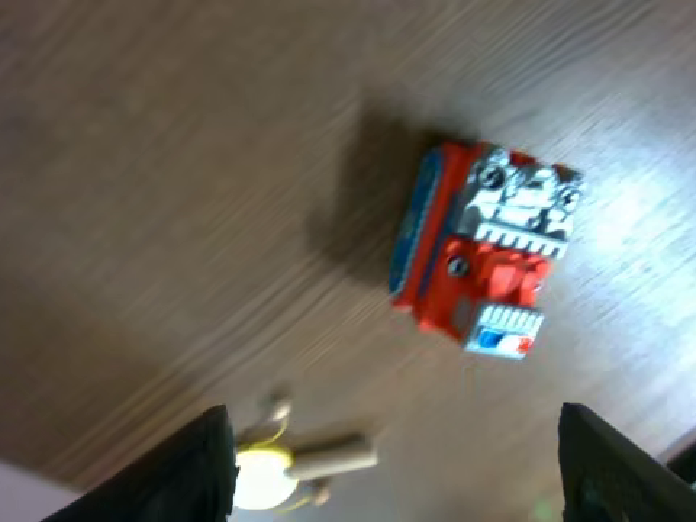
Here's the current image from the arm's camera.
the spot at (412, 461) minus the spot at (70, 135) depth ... 100 mm
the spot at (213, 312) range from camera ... 269 mm
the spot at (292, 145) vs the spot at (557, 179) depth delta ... 38 mm
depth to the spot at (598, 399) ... 328 mm
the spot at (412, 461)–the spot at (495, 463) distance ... 64 mm
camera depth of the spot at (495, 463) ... 338 mm
